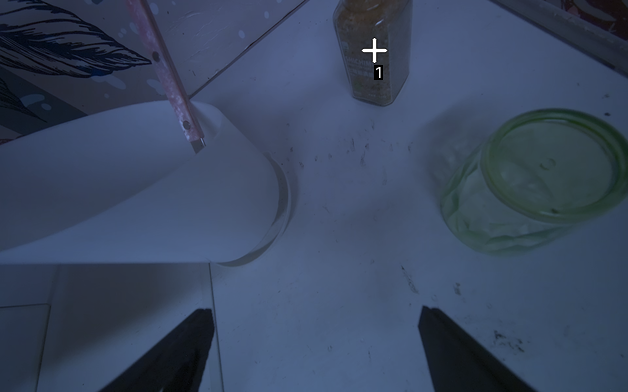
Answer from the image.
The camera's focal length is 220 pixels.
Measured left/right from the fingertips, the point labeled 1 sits forty-five millimetres right.
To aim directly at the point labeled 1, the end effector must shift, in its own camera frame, up.
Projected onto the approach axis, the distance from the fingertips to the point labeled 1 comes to one hundred forty-two millimetres.
